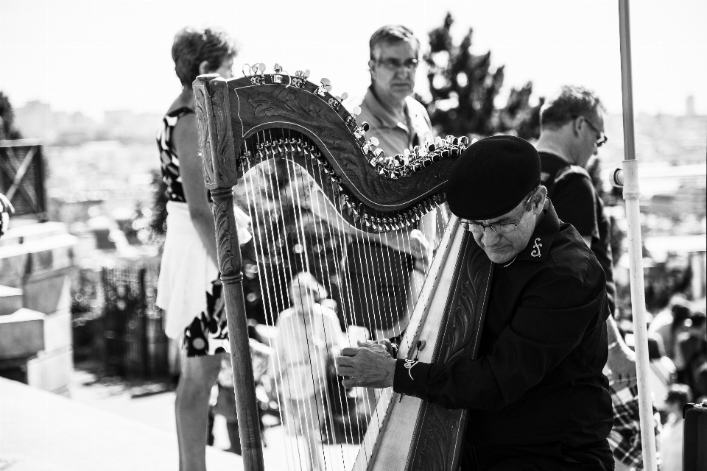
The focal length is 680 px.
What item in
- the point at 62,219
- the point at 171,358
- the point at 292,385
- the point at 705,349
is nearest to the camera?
the point at 292,385

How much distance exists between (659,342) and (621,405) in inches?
118

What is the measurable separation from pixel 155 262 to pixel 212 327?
1021cm

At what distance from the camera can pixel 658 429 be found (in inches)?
116

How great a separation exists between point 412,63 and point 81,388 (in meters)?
9.06

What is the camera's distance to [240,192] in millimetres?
1597

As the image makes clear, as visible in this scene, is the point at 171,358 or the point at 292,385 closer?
the point at 292,385

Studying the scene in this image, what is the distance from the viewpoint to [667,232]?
853 inches

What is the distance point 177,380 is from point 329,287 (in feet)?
28.3

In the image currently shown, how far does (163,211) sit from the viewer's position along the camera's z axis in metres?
11.7

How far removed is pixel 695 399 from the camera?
17.6 feet

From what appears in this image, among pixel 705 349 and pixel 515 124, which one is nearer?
pixel 705 349

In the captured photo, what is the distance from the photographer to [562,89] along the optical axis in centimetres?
290

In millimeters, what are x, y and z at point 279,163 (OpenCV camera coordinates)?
(-182, -177, 1674)

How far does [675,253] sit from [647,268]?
164 centimetres

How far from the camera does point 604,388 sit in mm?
1772

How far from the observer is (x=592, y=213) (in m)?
2.65

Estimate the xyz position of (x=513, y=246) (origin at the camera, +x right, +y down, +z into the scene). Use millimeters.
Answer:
(400, 27, 1699)

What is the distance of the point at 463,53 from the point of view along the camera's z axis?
1113 centimetres

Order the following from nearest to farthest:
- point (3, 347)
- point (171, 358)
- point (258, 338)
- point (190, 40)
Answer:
point (190, 40), point (3, 347), point (258, 338), point (171, 358)

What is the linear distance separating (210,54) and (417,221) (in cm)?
90

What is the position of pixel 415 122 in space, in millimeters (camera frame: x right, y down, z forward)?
(286, -520, 3127)
